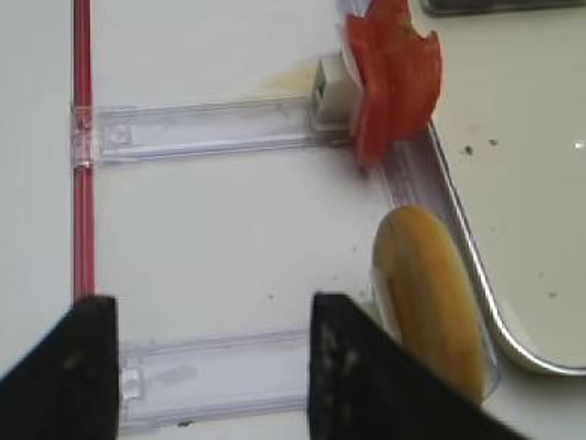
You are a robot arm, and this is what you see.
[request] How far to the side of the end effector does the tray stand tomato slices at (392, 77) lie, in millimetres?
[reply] Right: 92 millimetres
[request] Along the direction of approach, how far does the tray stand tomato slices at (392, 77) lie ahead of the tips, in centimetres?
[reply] 25.6 centimetres
